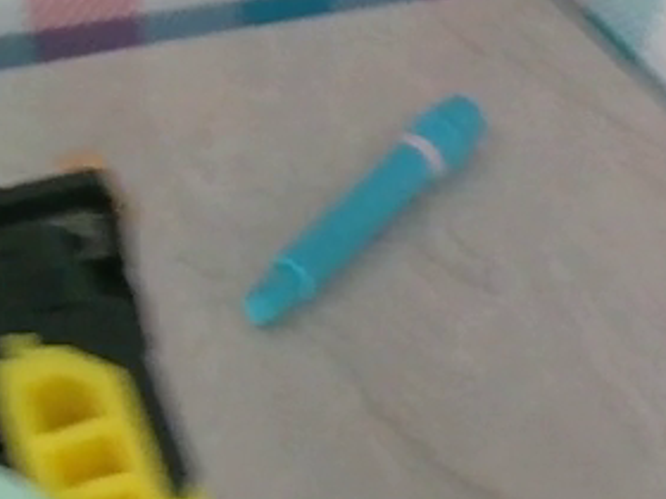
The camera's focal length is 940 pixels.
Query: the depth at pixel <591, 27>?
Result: About 84.5 centimetres.
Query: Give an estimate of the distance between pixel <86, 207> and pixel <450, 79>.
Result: My estimate is 59.8 centimetres.
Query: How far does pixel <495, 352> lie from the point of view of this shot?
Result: I'd say 56.1 centimetres.
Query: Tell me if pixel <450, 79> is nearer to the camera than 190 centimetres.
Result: yep
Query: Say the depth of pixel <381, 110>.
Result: Somewhere near 72.2 centimetres.
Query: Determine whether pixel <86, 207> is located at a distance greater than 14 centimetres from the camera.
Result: yep
